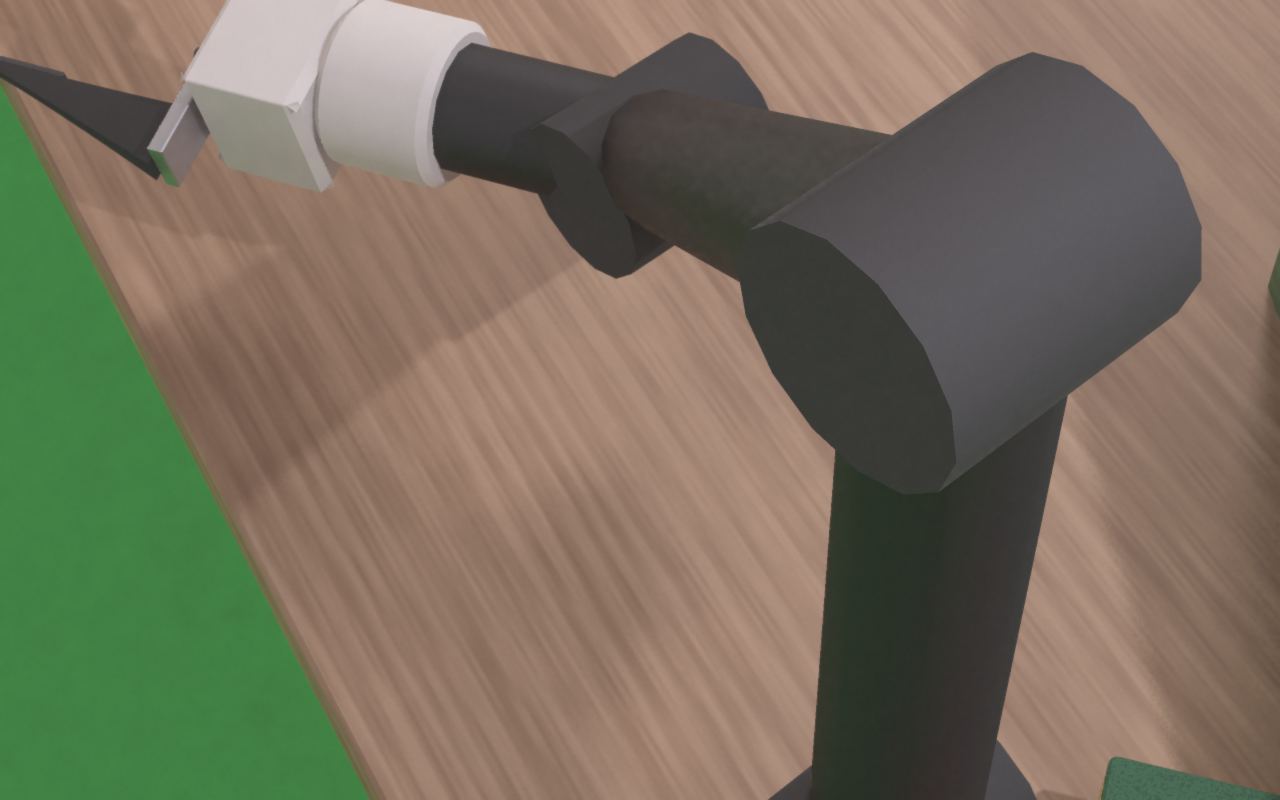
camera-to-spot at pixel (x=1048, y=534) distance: 80.6 centimeters.
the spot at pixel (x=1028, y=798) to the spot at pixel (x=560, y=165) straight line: 26.4 centimeters.
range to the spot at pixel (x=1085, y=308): 41.1 centimeters.
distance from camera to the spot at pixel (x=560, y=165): 75.9 centimeters.
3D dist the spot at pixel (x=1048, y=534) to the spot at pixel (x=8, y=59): 39.9 centimeters.
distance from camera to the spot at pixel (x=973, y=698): 52.4 centimeters.
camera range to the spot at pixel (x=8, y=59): 82.9 centimeters.
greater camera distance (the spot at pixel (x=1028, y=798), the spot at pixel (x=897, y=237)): The spot at pixel (x=1028, y=798).
